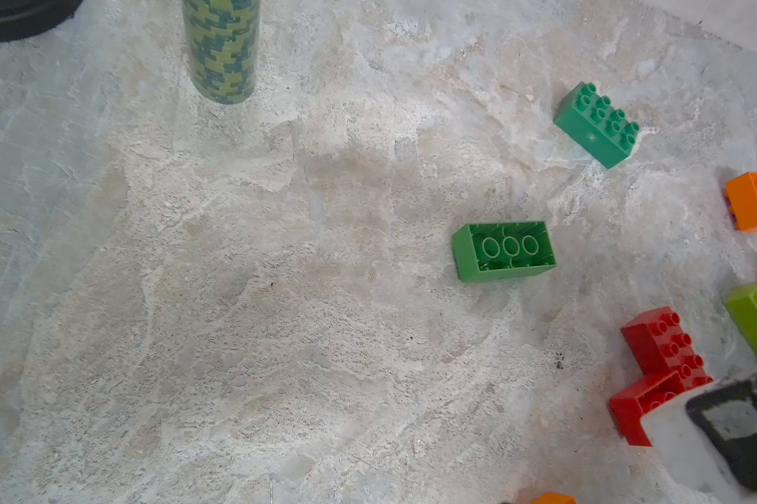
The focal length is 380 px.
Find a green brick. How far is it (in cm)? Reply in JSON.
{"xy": [498, 250], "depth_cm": 24.1}
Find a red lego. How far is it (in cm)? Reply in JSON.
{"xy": [657, 340], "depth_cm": 26.4}
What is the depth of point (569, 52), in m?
0.34
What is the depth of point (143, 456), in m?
0.18
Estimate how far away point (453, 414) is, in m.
0.23
